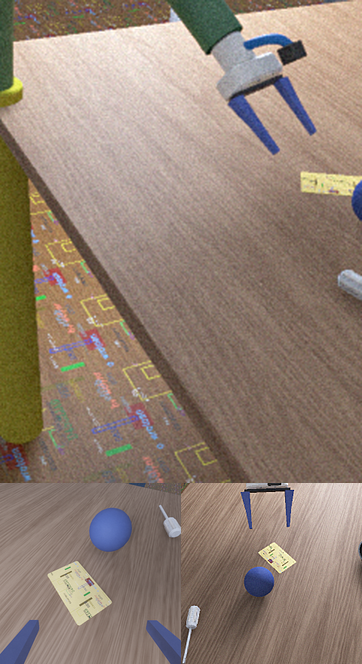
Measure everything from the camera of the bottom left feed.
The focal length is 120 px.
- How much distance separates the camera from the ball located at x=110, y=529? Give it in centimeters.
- 16.8 cm
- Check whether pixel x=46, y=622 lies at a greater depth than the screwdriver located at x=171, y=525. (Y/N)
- N
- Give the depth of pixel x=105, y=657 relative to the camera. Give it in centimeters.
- 12.5 cm
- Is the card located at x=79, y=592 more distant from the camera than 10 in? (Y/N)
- N
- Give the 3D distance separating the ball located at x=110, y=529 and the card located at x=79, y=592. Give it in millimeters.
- 96 mm
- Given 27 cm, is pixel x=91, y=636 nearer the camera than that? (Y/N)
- Y
